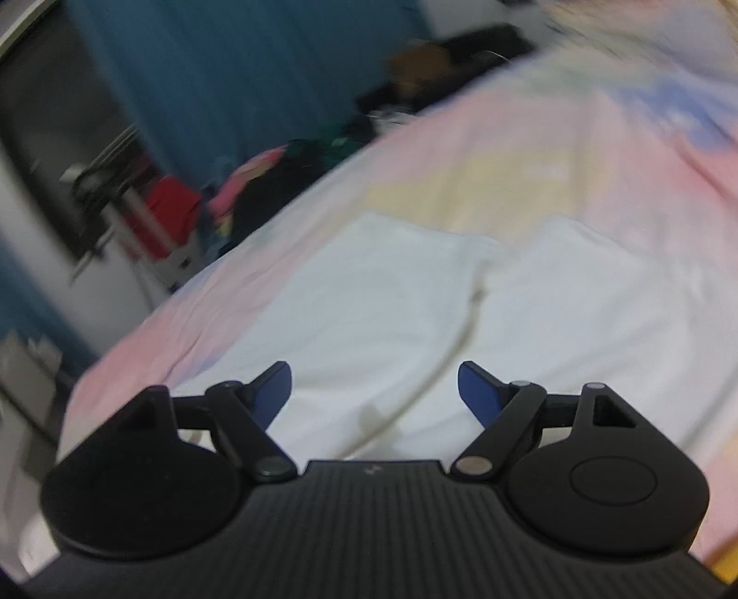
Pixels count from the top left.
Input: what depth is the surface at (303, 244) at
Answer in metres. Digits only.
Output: 0.528
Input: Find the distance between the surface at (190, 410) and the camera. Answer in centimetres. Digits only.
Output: 7.9
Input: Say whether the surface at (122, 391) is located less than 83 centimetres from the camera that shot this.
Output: yep
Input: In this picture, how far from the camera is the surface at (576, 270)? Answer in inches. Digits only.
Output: 10.2
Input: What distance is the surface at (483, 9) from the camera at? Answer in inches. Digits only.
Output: 48.0
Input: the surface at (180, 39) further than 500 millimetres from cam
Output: yep
